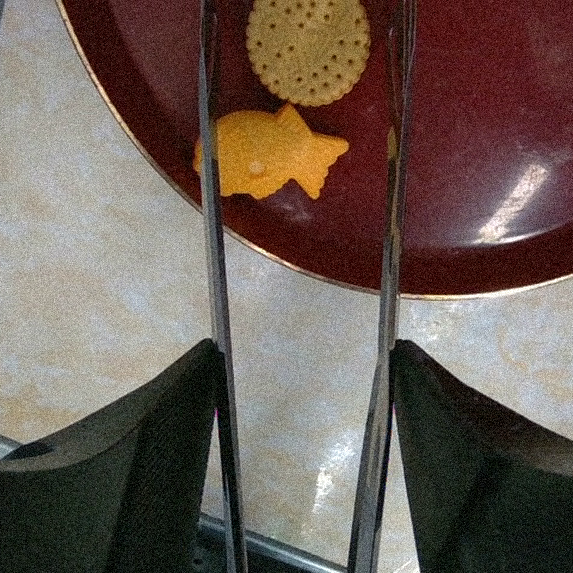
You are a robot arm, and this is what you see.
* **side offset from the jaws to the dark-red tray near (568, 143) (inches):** right: 4
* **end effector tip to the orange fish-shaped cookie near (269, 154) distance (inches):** 4
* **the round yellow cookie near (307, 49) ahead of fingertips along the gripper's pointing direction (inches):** 5
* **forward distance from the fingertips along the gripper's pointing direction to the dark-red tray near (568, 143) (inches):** 4
